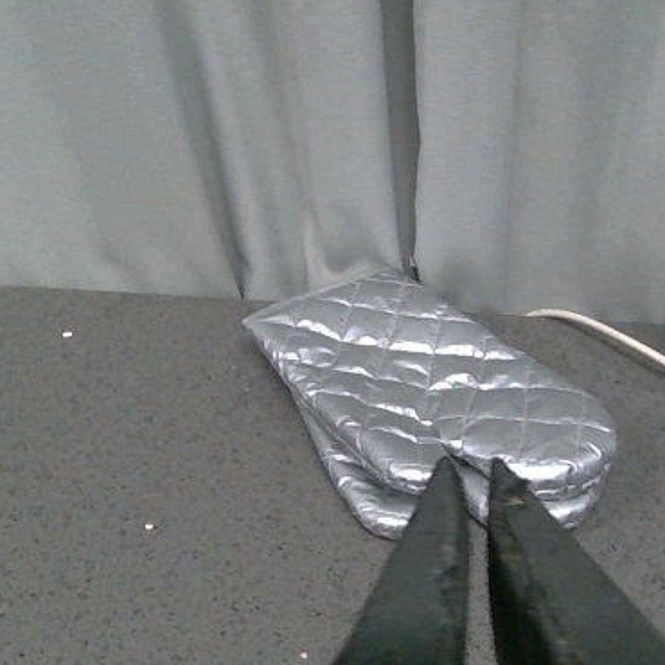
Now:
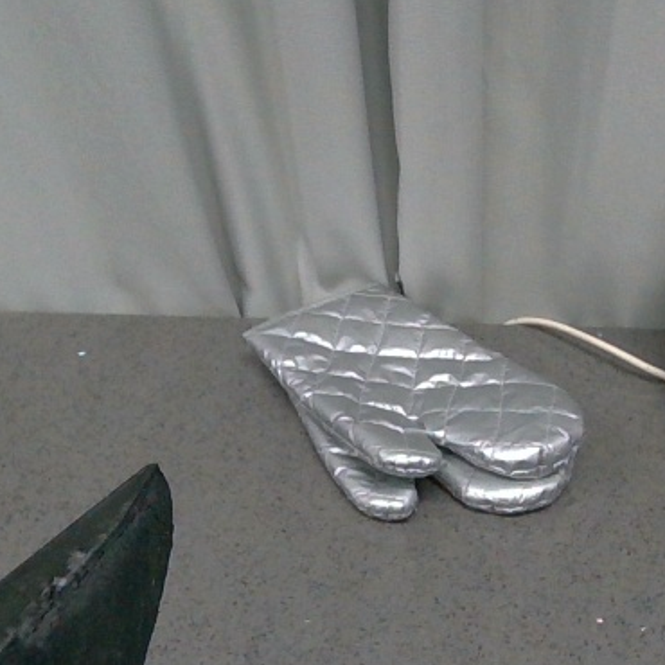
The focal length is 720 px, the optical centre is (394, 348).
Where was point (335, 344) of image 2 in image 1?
[342, 335]
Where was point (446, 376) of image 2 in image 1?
[464, 376]
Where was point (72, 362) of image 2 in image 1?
[56, 343]
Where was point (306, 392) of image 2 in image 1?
[309, 390]
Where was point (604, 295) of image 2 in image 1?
[637, 289]
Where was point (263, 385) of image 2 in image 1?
[262, 377]
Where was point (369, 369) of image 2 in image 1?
[379, 365]
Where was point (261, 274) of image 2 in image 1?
[264, 253]
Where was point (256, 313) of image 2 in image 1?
[257, 294]
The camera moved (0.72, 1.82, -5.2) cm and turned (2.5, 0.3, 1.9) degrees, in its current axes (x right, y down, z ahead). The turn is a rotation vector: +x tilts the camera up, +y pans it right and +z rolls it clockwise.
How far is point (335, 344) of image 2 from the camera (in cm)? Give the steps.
Same point in image 1: (342, 335)
Lens distortion: small
Without the rotation = (342, 335) rotated by (-2.5, -0.3, -1.9) degrees = (338, 368)
Shift in y = 368 − 344 = 24 px
Pixels from centre = 368 − 348 = 20 px
Depth = (focal length × move down − pixels from centre × move ahead) ÷ shift = (720 × 1.82 − 20 × (-5.2)) ÷ 24 = (1310.4 − (-104)) ÷ 24 = 1414.4 ÷ 24 = 58.9 cm
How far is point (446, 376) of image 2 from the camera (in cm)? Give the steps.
Same point in image 1: (464, 376)
Lens distortion: small
Without the rotation = (464, 376) rotated by (-2.5, -0.3, -1.9) degrees = (462, 405)
Shift in y = 405 − 376 = 29 px
Pixels from centre = 405 − 348 = 57 px
Depth = (focal length × move down − pixels from centre × move ahead) ÷ shift = (720 × 1.82 − 57 × (-5.2)) ÷ 29 = (1310.4 − (-296.4)) ÷ 29 = 1606.8 ÷ 29 = 55.4 cm
